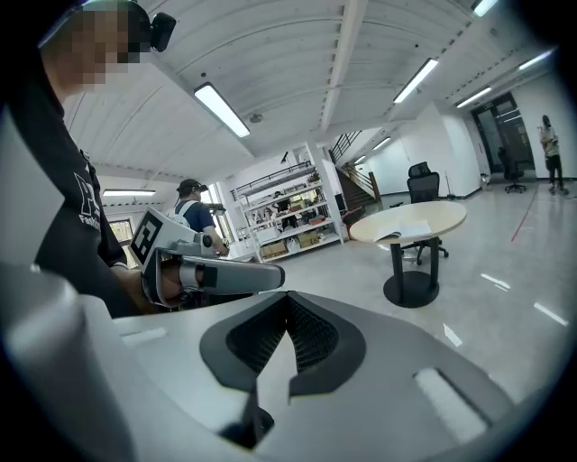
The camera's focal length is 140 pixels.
distance camera to the book near 407,234 (m)	0.6
depth to the spot at pixel 407,307 (m)	0.9
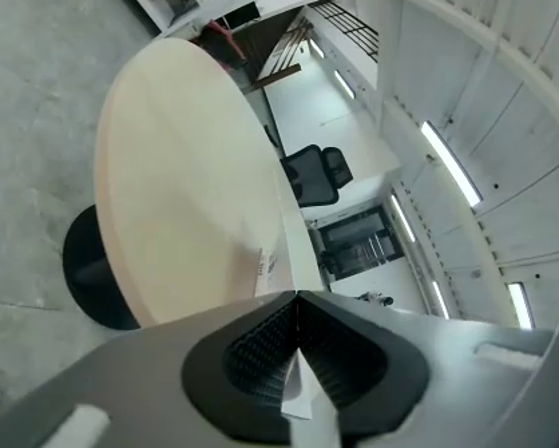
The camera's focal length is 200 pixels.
distance camera to the spot at pixel 322,187 (m)	1.5
depth to the spot at pixel 364,115 (m)	4.3
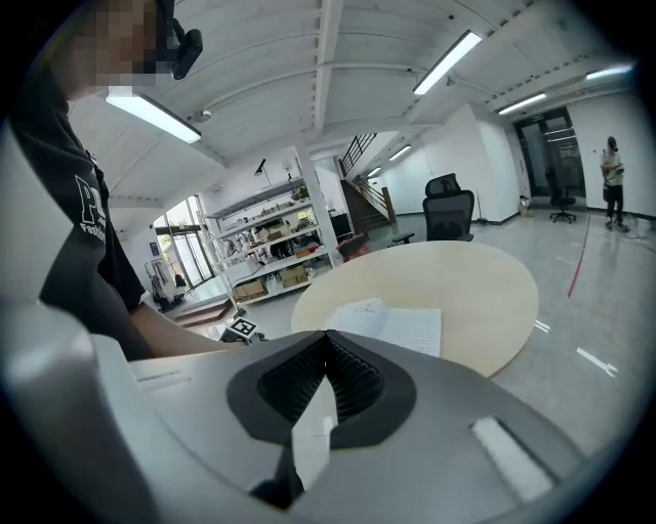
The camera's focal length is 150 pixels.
distance camera to the book near 395,325 (m)	0.4
depth to the spot at pixel 241,192 (m)	5.7
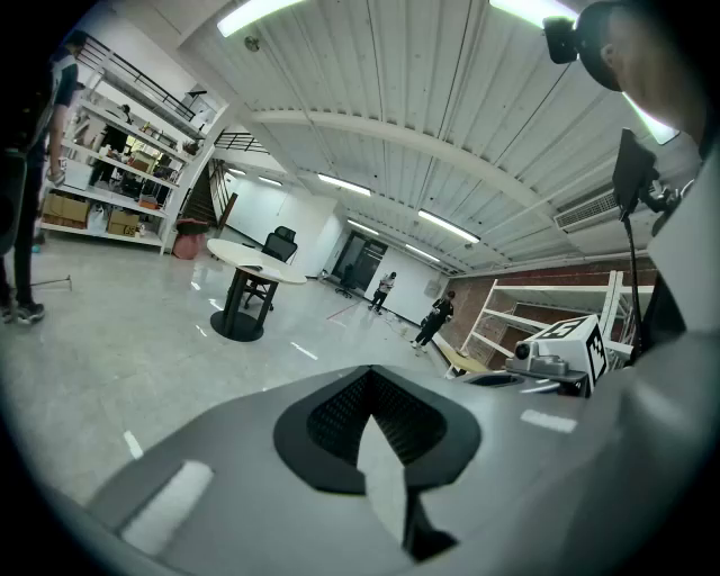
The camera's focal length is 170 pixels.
distance camera to the spot at pixel 497,152 (m)	1.2
depth to the spot at pixel 414,269 (m)	5.7
